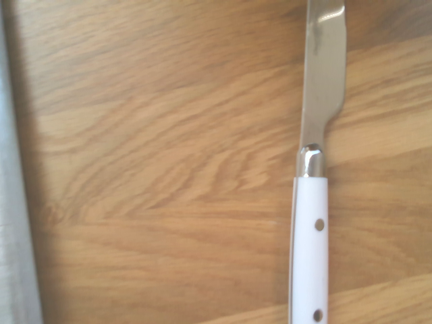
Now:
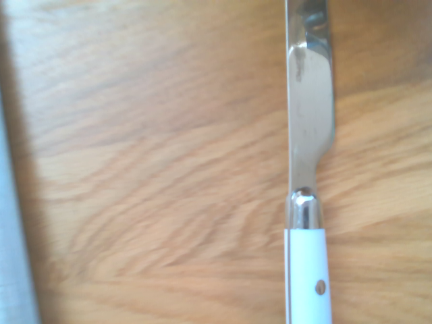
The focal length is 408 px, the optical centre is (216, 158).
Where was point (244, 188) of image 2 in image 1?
[220, 141]
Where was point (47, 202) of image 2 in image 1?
[45, 154]
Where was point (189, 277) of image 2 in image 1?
[170, 220]
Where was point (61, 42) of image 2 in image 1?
[62, 15]
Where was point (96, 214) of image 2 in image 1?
[88, 164]
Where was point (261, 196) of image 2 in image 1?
[235, 148]
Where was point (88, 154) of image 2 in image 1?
[83, 112]
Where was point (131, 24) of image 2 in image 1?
out of view
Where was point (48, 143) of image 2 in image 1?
[48, 102]
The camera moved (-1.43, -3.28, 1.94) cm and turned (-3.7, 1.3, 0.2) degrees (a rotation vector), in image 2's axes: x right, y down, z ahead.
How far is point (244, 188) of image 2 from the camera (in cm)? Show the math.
Same point in image 1: (220, 141)
Lens distortion: small
Without the rotation = (220, 141) rotated by (3.7, -1.3, -0.2) degrees = (211, 114)
Shift in y = 114 - 188 = -74 px
Pixels from centre = 114 - 158 = -44 px
Depth = (focal length * move down - pixels from centre * move ahead) / shift = (408 * (-3.28) - (-44) * 1.94) / (-74) = (-1338.24 - (-85.36)) / (-74) = -1252.88 / (-74) = 16.9 cm
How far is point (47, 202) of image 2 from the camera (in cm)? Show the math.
Same point in image 1: (45, 154)
Lens distortion: small
Without the rotation = (45, 154) rotated by (3.7, -1.3, -0.2) degrees = (33, 128)
Shift in y = 128 - 202 = -74 px
Pixels from centre = 128 - 158 = -30 px
Depth = (focal length * move down - pixels from centre * move ahead) / shift = (408 * (-3.28) - (-30) * 1.94) / (-74) = (-1338.24 - (-58.2)) / (-74) = -1280.04 / (-74) = 17.3 cm
